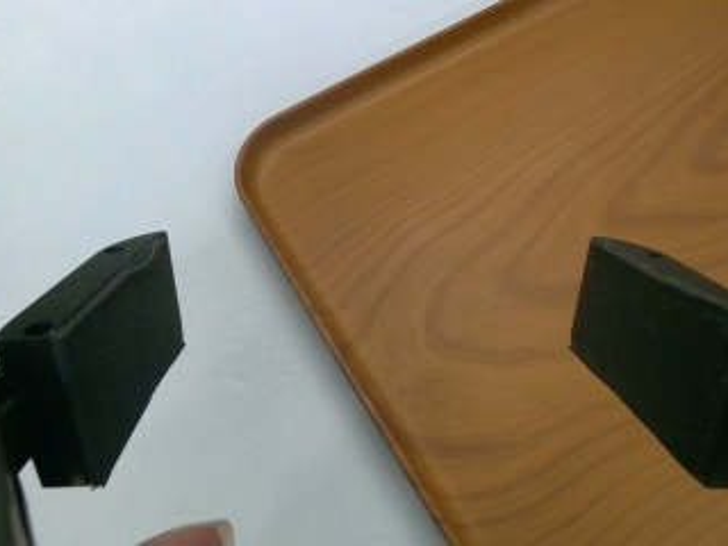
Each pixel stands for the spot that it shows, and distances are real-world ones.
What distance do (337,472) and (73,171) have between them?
0.194 meters

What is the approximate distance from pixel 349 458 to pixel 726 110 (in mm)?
231

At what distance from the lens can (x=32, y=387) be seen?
0.066m

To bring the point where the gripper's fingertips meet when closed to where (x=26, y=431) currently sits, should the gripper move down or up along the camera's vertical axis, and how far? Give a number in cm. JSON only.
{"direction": "down", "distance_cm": 2.1}

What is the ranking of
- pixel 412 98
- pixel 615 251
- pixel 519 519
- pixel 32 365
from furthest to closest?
pixel 412 98 → pixel 519 519 → pixel 615 251 → pixel 32 365

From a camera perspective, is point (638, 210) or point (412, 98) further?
point (412, 98)

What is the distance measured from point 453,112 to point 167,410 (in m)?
0.186

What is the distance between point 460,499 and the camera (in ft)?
0.566

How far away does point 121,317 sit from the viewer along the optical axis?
0.263ft

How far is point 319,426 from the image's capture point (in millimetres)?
186

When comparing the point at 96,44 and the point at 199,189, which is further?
the point at 96,44

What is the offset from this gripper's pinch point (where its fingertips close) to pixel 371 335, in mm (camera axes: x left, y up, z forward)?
(2, -23, 86)

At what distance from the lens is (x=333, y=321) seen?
200mm

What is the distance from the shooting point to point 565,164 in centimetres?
22.6

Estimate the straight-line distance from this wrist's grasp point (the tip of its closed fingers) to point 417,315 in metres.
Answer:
0.091

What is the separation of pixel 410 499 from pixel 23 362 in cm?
14.3

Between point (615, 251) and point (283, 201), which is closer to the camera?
point (615, 251)

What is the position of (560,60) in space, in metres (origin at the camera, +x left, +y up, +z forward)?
(-0.099, 0.107, 0.252)

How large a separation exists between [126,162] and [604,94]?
23.6cm

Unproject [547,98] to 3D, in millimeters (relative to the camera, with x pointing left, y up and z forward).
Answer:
(-88, 84, 242)

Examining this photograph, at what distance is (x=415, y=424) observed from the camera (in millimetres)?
183

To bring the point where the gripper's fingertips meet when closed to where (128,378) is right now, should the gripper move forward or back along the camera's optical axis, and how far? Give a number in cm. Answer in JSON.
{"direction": "back", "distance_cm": 3.0}

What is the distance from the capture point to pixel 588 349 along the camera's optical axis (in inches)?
4.06

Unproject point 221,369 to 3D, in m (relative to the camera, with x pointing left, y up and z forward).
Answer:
(0.057, -0.039, 0.197)

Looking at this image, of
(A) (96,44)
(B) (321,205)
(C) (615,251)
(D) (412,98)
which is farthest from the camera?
(A) (96,44)

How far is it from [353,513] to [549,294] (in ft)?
0.368

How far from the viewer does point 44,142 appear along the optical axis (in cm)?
25.0
